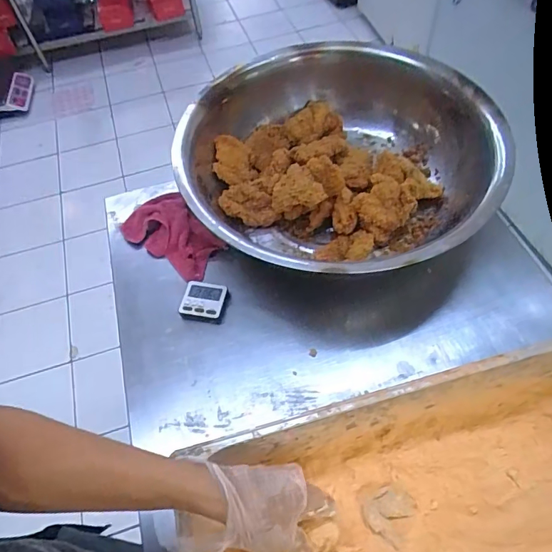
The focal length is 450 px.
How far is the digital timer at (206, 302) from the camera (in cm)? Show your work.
Edge pixels: (181, 300), (225, 307)
Physical size ~ 7.6 cm
Size in the image = sqrt((225 - 181)**2 + (307 - 300)**2) = 45 px
Distance from the camera = focal length * physical size / size in the image = 450 * 7.6 / 45 = 76.0 cm
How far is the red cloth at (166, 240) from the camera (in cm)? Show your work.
Edge pixels: (121, 224), (203, 279)
Physical size ~ 18.8 cm
Size in the image = sqrt((203 - 121)**2 + (279 - 224)**2) = 99 px
Distance from the camera = focal length * physical size / size in the image = 450 * 18.8 / 99 = 85.5 cm
